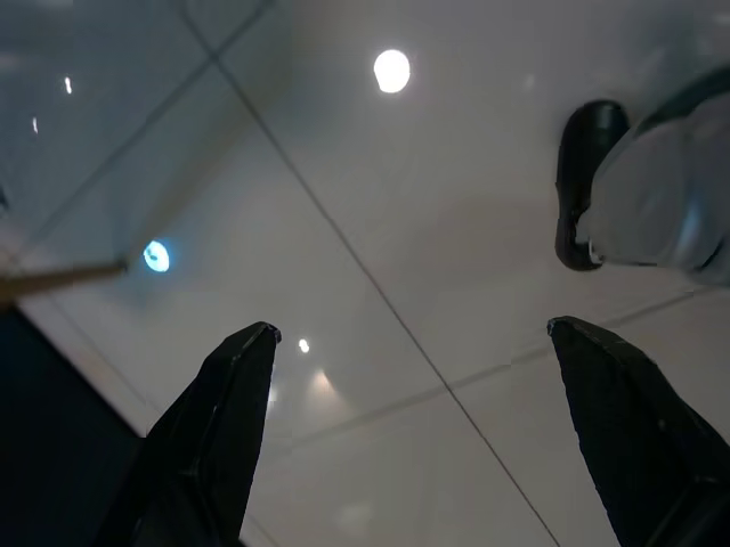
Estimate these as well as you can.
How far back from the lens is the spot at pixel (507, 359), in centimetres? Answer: 68.2 cm
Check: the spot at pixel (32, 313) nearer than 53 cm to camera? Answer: nope
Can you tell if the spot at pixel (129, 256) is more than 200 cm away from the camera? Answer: nope
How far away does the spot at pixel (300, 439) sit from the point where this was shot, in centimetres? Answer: 83.3 cm
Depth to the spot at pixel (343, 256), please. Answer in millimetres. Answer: 676 mm
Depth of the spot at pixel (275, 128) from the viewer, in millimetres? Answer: 629 mm
